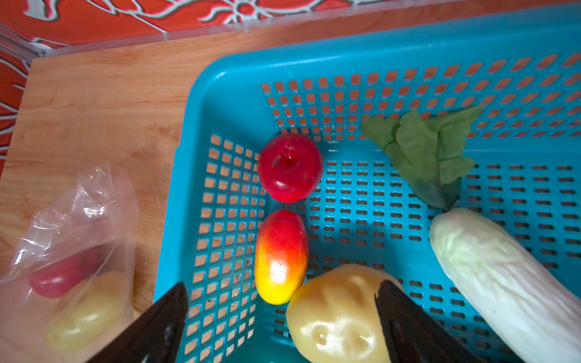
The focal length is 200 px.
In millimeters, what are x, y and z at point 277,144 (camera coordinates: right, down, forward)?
(-5, -25, 181)

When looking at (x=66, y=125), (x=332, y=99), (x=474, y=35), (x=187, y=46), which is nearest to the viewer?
(x=474, y=35)

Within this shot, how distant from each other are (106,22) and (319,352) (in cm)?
52.3

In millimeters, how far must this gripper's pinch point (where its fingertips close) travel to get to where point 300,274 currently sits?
87

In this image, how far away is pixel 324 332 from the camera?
0.145 meters

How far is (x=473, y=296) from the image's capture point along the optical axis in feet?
0.454

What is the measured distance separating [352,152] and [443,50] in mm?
110

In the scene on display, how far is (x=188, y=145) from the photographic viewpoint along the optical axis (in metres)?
0.144

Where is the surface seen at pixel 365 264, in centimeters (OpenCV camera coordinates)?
(7.8, 7.9, 19.2)

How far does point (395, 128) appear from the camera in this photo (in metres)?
0.164

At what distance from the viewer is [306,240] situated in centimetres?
18.4

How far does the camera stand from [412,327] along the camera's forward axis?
0.071 metres

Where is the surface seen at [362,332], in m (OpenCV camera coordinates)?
(0.055, 0.102, 0.139)

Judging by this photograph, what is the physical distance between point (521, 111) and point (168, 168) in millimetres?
352

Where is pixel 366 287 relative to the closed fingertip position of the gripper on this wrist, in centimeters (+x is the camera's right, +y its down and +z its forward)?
(6.2, 2.7, 5.5)

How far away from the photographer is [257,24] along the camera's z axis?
0.290 metres

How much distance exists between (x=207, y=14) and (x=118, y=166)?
250 millimetres

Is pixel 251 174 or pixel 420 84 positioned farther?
pixel 251 174

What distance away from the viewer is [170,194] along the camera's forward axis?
0.141 meters

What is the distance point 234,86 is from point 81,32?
1.440ft

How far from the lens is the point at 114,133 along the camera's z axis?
31.9 centimetres

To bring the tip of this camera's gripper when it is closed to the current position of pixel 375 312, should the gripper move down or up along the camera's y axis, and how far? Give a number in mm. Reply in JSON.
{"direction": "down", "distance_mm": 39}

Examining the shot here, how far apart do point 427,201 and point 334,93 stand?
0.360 feet

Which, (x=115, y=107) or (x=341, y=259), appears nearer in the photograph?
(x=341, y=259)

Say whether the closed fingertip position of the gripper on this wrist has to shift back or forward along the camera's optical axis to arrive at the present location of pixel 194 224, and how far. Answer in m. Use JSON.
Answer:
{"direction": "forward", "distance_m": 0.049}

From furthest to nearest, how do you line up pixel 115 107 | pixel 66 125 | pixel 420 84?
pixel 66 125 → pixel 115 107 → pixel 420 84
